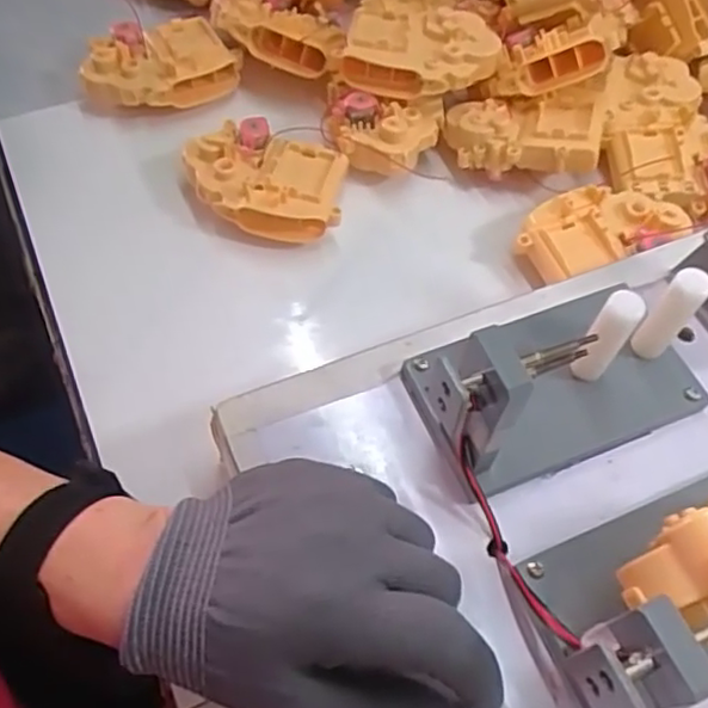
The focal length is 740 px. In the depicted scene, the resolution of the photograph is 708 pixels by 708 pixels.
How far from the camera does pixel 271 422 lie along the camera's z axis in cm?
31.9

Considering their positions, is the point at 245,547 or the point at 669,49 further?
the point at 669,49

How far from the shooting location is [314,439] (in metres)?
0.32

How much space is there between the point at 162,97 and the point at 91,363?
0.18 meters

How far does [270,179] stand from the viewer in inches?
16.85

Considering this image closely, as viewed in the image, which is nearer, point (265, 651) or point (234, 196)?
point (265, 651)

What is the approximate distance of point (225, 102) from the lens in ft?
1.64

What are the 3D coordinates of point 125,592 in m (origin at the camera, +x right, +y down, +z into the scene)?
(-0.080, 0.084, 0.257)

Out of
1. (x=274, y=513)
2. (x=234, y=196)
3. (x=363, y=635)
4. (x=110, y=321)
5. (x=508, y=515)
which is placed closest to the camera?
(x=363, y=635)

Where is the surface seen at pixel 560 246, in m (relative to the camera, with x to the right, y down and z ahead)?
(0.121, -0.063, 0.434)

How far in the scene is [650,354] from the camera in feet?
1.08

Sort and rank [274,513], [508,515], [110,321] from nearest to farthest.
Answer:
[274,513], [508,515], [110,321]

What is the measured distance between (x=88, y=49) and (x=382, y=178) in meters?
0.21

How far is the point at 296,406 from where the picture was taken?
324mm

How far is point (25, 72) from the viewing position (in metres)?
0.52

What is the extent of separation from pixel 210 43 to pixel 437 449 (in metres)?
0.33

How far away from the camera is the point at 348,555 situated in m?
0.25

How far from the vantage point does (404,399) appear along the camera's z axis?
32.8 centimetres

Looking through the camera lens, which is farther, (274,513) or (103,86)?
(103,86)

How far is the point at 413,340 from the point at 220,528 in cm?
12.8

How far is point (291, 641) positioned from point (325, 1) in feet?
1.43

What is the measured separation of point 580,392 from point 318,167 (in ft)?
0.71

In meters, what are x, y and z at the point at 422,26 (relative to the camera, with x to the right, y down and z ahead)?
(0.043, -0.206, 0.466)
